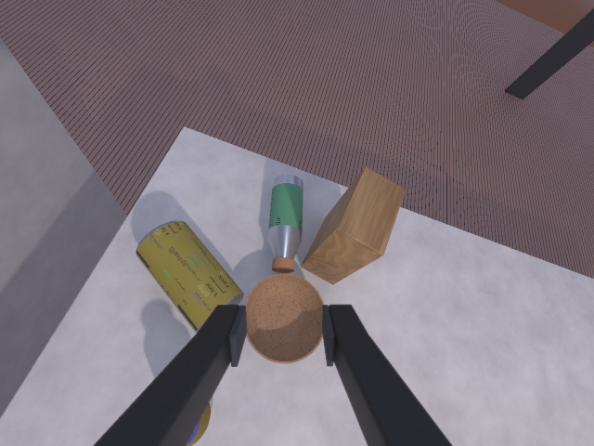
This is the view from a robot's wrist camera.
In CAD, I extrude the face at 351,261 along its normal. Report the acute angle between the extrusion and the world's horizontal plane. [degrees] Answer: 0 deg.
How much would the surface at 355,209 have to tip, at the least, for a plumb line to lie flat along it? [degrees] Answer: 90 deg.
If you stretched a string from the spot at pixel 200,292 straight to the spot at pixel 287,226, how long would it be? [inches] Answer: 5 inches.
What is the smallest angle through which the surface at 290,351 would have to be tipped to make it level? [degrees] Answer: 59 deg.
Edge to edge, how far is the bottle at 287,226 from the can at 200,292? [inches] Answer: 2 inches.
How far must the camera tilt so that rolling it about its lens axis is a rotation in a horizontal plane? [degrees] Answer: 28 deg.
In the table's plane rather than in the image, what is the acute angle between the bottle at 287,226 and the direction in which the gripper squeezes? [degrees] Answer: 88 deg.
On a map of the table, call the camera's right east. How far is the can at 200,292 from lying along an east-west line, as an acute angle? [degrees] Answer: 47 deg.
